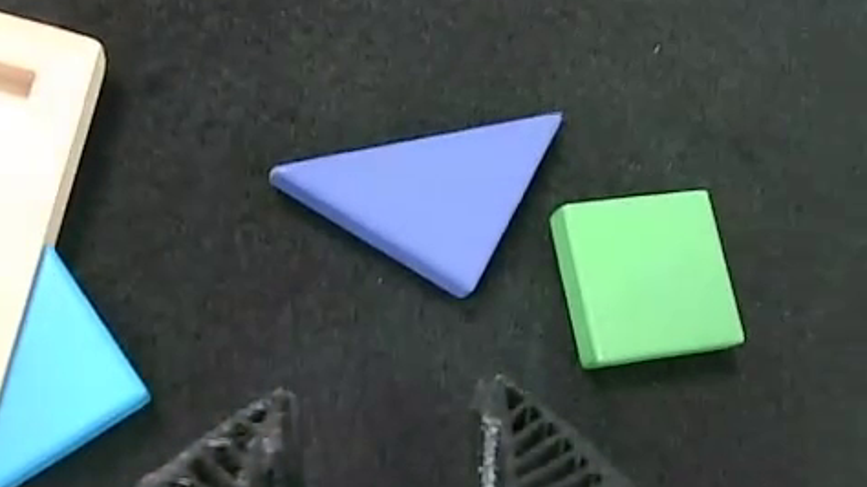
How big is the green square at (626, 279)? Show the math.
Actual size ≈ 3.7 cm
Edge pixels: (566, 292), (725, 260)
Size in the image = √((725 - 566)² + (292 - 260)²) = 162 px
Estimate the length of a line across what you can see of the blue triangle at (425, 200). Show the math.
Actual size ≈ 3.2 cm
Edge pixels: (414, 139), (442, 288)
Size in the image = √((442 - 414)² + (288 - 139)²) = 152 px
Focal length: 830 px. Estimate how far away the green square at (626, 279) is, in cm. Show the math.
Distance from the camera = focal length · actual size / size in the image = 830 · 3.7 / 162 = 19.0 cm
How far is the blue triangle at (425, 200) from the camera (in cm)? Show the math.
Distance from the camera = focal length · actual size / size in the image = 830 · 3.2 / 152 = 17.5 cm
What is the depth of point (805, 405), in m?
0.188
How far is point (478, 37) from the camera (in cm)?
19.4
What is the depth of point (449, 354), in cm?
17.4
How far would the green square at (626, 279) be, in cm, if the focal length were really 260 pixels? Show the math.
Distance from the camera = focal length · actual size / size in the image = 260 · 3.7 / 162 = 5.9 cm
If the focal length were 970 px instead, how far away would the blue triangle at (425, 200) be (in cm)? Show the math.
Distance from the camera = focal length · actual size / size in the image = 970 · 3.2 / 152 = 20.4 cm
